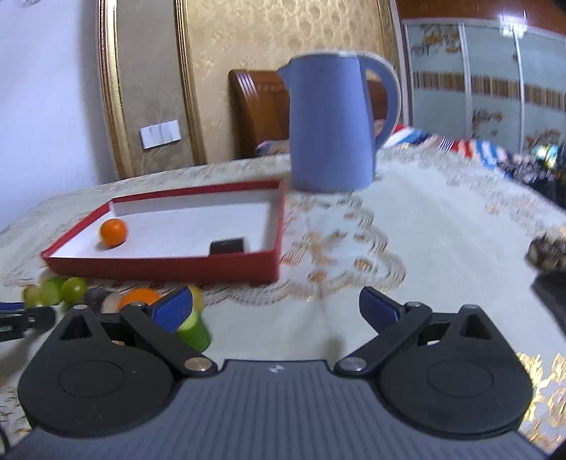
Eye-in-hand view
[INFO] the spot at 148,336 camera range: 6.5cm.
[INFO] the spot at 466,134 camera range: 257.6cm.
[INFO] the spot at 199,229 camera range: 33.8cm.
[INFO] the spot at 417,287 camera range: 19.9cm.
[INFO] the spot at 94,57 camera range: 74.6cm.
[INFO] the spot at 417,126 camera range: 308.3cm.
